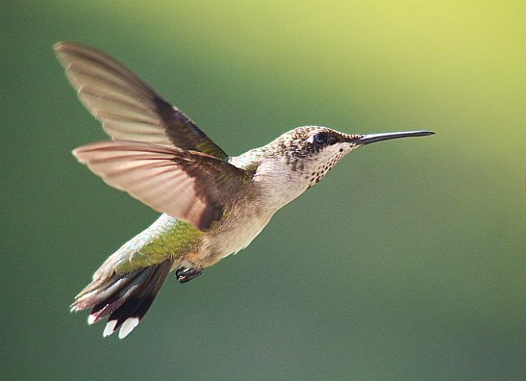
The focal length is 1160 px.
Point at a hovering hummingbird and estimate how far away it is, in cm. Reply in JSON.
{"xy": [182, 184], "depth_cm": 23.5}
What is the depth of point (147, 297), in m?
0.253
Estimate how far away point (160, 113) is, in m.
0.264
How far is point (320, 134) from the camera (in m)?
0.248
